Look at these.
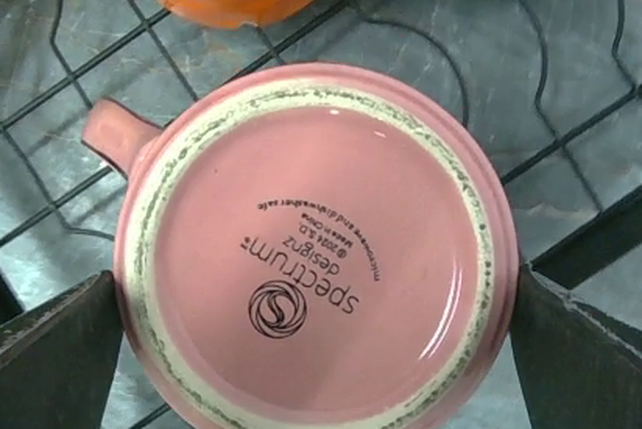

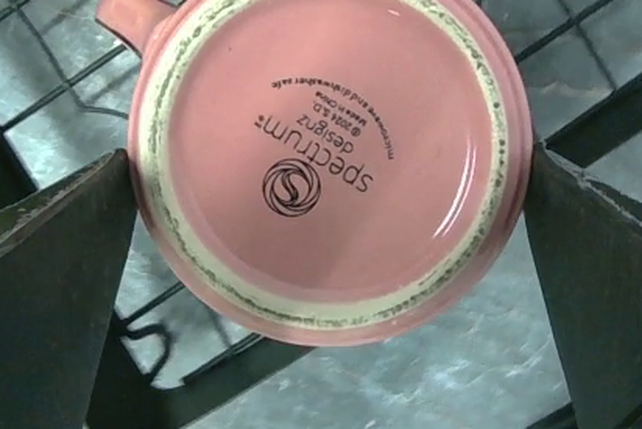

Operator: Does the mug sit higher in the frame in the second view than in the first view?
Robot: yes
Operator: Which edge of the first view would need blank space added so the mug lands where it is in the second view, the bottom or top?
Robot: bottom
